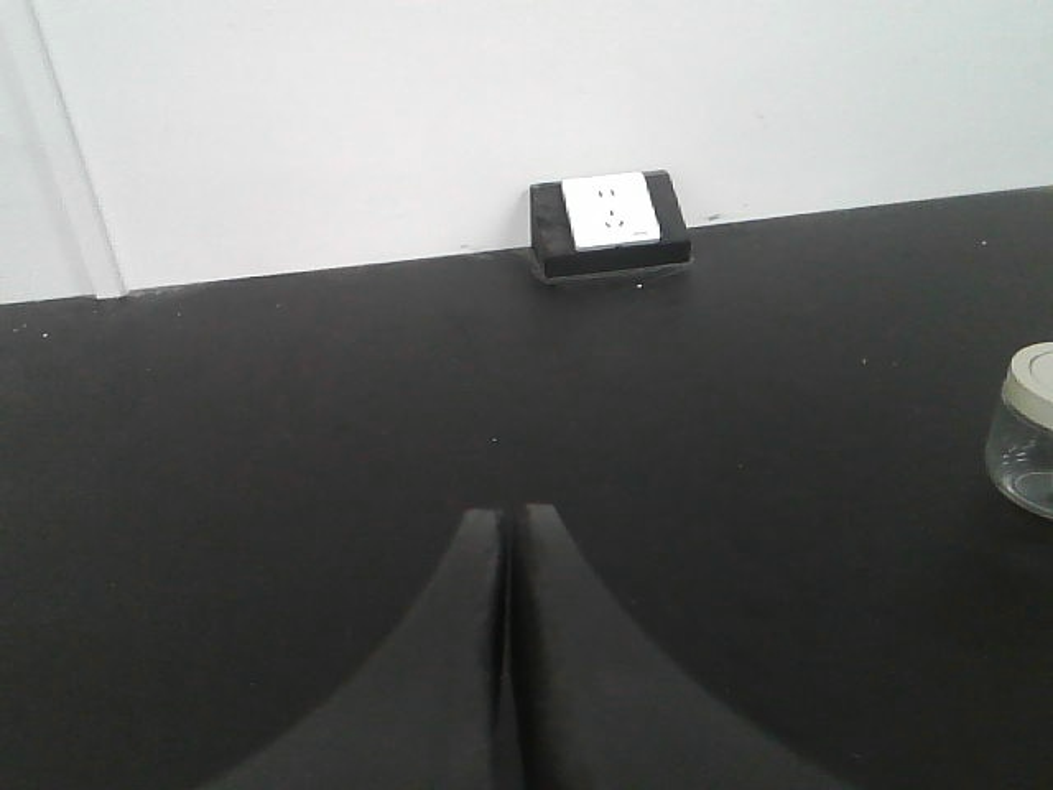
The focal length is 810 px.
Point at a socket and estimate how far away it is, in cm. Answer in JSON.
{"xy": [609, 216], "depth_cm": 80.3}
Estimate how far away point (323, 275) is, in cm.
82.9
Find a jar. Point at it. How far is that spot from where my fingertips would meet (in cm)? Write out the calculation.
Where the fingertips would meet: at (510, 561), depth ≈ 12.0 cm
Jar: at (1027, 430), depth ≈ 44.2 cm
Ahead = object depth - fingertip depth = 44.2 - 12.0 = 32.2 cm
Right of the fingertips ≈ 28.0 cm
Down from the fingertips ≈ 0.9 cm
Total distance = sqrt(ahead^2 + right^2 + down^2) = sqrt(32.2^2 + 28.0^2 + 0.9^2) = 42.7 cm
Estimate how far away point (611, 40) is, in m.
0.777
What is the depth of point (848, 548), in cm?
45.1
